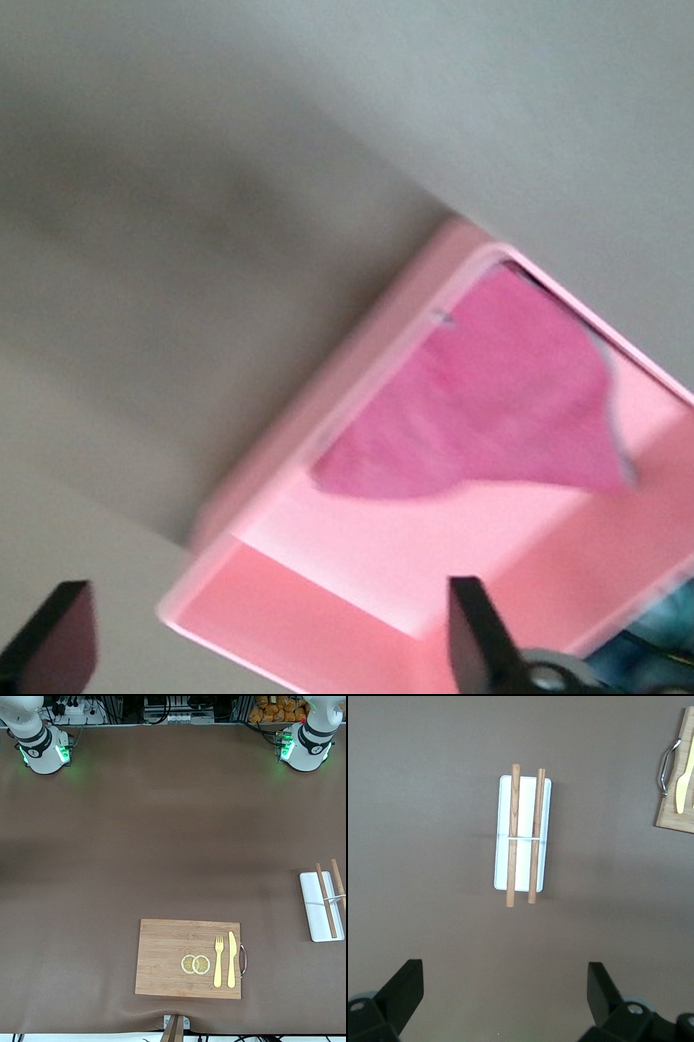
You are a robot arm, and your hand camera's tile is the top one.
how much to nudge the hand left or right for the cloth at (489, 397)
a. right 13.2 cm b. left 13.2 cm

a

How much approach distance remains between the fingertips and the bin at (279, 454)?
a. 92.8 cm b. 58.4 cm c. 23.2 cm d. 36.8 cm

c

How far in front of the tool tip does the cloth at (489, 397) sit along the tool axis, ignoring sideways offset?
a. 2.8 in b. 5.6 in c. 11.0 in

c

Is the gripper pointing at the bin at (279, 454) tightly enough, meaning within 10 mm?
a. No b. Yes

a

